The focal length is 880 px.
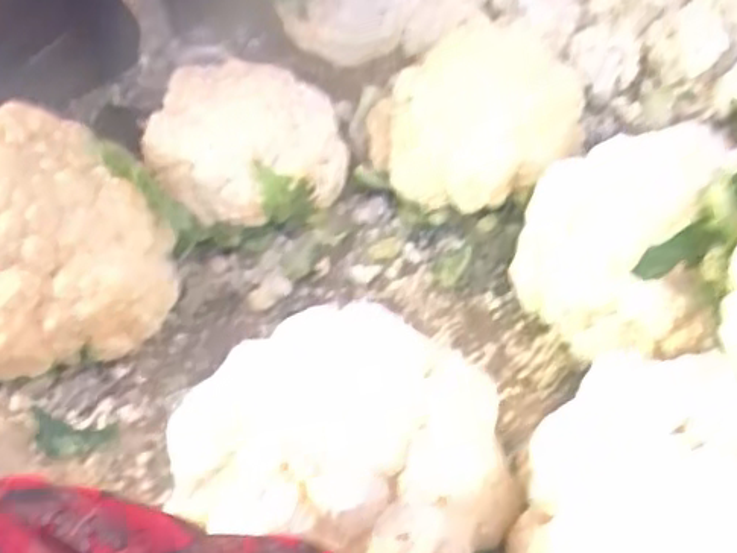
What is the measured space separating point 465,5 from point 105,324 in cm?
61.3

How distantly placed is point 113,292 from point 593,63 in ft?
1.870

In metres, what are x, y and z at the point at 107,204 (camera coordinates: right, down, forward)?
(-0.178, -0.049, 0.598)

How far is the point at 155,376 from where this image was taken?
0.655m

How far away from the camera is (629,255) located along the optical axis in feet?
1.834

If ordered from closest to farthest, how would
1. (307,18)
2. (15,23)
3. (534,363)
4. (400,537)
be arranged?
(400,537) → (534,363) → (307,18) → (15,23)

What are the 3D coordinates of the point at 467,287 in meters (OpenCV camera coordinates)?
(0.080, 0.009, 0.721)

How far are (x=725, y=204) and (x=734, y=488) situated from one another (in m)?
0.162

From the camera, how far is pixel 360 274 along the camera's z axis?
0.730 m

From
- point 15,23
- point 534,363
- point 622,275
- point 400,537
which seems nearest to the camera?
point 400,537

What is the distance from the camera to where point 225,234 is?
0.715 metres

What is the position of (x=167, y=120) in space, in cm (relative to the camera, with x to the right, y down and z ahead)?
(-16.5, -12.8, 72.3)

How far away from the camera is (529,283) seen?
2.123 feet

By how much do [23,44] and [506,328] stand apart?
0.729m

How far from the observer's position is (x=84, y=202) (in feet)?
1.934

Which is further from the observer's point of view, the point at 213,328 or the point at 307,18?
the point at 307,18

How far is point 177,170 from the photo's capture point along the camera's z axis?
69.9cm

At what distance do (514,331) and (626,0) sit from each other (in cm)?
47.3

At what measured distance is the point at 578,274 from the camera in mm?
600

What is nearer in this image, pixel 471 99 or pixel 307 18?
pixel 471 99

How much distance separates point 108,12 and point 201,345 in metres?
0.489

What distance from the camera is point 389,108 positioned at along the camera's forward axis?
735mm

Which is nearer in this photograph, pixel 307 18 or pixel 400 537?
pixel 400 537
